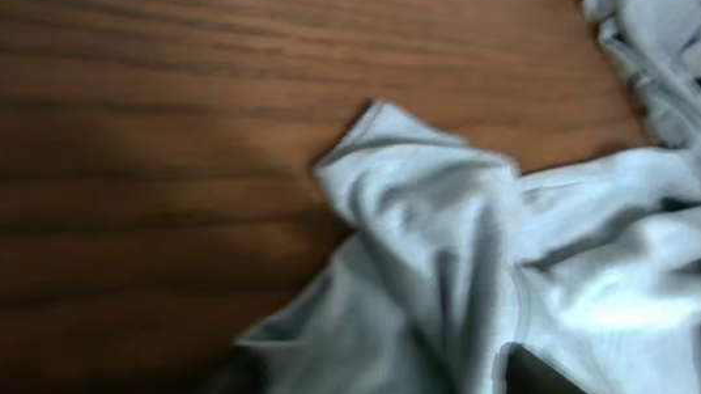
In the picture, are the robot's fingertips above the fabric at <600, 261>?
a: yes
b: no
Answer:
b: no
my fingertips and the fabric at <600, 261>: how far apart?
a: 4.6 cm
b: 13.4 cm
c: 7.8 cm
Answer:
b: 13.4 cm
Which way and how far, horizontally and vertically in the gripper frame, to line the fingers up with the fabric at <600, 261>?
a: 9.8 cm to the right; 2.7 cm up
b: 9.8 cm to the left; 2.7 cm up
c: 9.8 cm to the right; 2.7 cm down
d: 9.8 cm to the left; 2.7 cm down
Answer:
c: 9.8 cm to the right; 2.7 cm down
